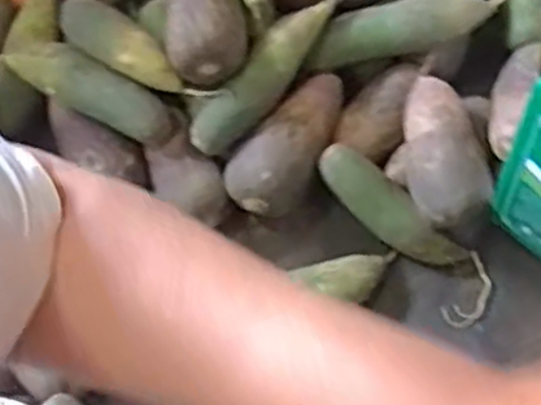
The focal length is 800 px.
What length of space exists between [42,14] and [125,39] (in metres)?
0.17

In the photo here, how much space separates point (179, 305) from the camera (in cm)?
28.9

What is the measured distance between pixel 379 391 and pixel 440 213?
49.8 centimetres

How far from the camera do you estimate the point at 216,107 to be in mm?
771

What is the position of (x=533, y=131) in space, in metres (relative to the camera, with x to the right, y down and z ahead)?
(0.193, -0.052, 0.577)

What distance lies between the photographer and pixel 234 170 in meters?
0.77

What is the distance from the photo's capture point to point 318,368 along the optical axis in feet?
0.90

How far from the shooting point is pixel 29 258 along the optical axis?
0.29 meters

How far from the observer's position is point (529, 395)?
9.92 inches

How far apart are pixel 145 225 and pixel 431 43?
0.57m

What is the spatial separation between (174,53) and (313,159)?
16.9cm

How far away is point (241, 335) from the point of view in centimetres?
28.3

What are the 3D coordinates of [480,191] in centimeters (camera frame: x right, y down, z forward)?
(19.3, -1.0, 73.1)

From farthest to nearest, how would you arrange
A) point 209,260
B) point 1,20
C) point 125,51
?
point 1,20 → point 125,51 → point 209,260

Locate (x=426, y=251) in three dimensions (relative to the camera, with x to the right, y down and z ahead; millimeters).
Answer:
(155, 48, 798)

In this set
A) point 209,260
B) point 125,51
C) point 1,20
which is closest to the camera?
point 209,260

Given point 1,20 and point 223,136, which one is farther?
point 1,20

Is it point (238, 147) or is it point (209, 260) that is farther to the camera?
point (238, 147)

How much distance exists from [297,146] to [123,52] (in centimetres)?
19.2

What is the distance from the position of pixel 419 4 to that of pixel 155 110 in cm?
29.1

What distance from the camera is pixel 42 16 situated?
0.90 meters

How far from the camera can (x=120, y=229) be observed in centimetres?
30.6
